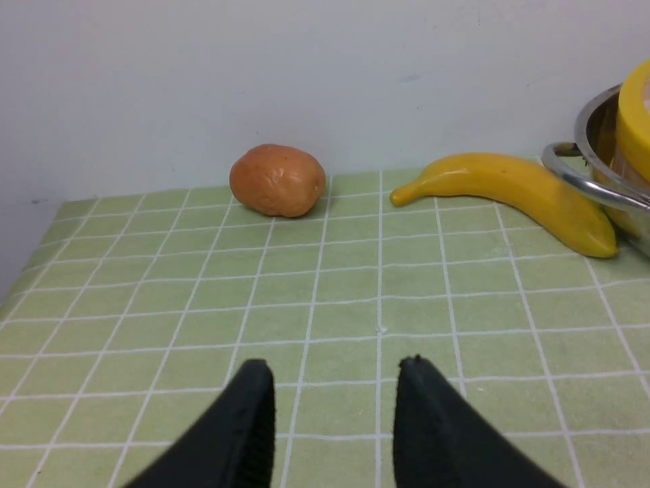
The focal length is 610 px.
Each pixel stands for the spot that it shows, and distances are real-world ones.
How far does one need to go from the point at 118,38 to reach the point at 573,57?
1.269 ft

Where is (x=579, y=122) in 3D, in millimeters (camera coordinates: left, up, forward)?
(-184, 88, 447)

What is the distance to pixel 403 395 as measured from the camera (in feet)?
0.34

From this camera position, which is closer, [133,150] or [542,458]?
[542,458]

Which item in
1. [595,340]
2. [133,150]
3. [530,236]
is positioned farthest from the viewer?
[133,150]

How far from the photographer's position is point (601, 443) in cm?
30.0

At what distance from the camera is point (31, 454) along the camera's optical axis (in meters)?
0.34

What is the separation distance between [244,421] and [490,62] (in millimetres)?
497

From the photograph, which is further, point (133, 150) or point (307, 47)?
point (133, 150)

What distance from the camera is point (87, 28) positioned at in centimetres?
52.7

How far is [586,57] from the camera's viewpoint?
520 millimetres

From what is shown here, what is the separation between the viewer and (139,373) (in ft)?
1.28

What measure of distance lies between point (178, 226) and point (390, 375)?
0.27m

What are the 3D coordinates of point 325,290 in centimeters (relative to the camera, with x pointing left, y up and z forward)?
(0.0, -3.3, 43.9)

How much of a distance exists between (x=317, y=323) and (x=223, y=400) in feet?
1.03

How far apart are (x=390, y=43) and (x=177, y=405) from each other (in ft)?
1.12

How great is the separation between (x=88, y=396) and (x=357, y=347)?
0.17 metres

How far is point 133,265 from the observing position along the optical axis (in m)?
0.50

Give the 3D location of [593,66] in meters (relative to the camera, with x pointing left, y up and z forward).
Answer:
(-0.227, 0.150, 0.524)

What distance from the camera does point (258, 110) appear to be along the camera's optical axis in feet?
1.84

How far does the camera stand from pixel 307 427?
1.089 ft

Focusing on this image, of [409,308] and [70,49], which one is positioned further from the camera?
[70,49]

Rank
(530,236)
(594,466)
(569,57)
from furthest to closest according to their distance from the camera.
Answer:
(569,57)
(530,236)
(594,466)
